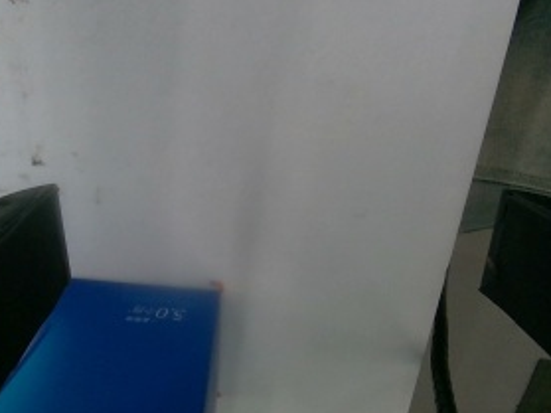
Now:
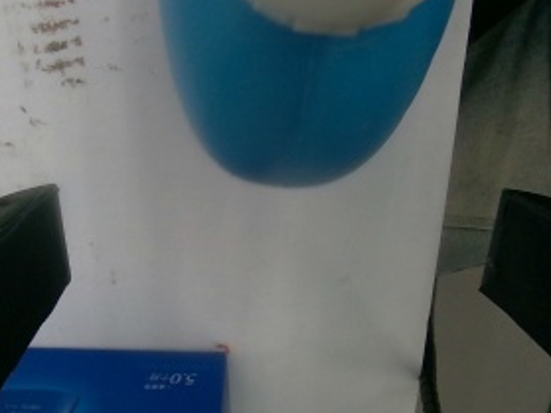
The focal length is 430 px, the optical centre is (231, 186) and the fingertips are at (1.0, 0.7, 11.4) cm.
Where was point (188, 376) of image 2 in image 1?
[176, 311]
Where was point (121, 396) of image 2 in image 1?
[99, 326]
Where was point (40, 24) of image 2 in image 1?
out of view
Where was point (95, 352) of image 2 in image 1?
[73, 281]
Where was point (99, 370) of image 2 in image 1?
[76, 299]
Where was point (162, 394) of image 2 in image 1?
[147, 328]
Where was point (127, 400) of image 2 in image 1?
[106, 332]
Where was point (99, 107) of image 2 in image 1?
out of view
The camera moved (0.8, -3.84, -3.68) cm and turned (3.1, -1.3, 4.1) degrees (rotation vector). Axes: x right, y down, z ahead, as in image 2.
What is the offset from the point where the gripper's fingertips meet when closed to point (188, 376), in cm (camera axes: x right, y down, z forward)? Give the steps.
Same point in image 1: (176, 311)
Lens distortion: small
Without the rotation = (176, 311) rotated by (-3.1, 1.3, -4.1) degrees = (195, 340)
Parallax in y = 340 - 376 = -36 px
Pixels from centre = 340 - 186 = 154 px
Depth = (focal length * move down - pixels from centre * move ahead) / parallax = (430 * (-3.84) - 154 * (-3.68)) / (-36) = (-1651.2 - (-566.72)) / (-36) = -1084.48 / (-36) = 30.1 cm
Right of the camera = (x - centre x) * depth / focal length = (188 - 231) * 30.1 / 430 = -3.0 cm
Down from the camera = (y - centre y) * depth / focal length = (376 - 186) * 30.1 / 430 = 13.3 cm
Offset = (right, down, depth) - fingertips = (-3.0, 13.3, 30.1) - (1.0, 0.7, 11.4) = (-4.0, 12.6, 18.7) cm
Between the fingers? no
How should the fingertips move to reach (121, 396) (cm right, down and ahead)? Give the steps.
Same point in image 1: (99, 326)
Lens distortion: small
Without the rotation = (99, 326) rotated by (-3.1, 1.3, -4.1) degrees = (118, 360)
Parallax in y = 360 - 396 = -36 px
Pixels from centre = 360 - 186 = 174 px
Depth = (focal length * move down - pixels from centre * move ahead) / parallax = (430 * (-3.84) - 174 * (-3.68)) / (-36) = (-1651.2 - (-640.32)) / (-36) = -1010.88 / (-36) = 28.1 cm
Right of the camera = (x - centre x) * depth / focal length = (121 - 231) * 28.1 / 430 = -7.2 cm
Down from the camera = (y - centre y) * depth / focal length = (396 - 186) * 28.1 / 430 = 13.7 cm
Offset = (right, down, depth) - fingertips = (-7.2, 13.7, 28.1) - (1.0, 0.7, 11.4) = (-8.2, 13.0, 16.7) cm
Between the fingers? no
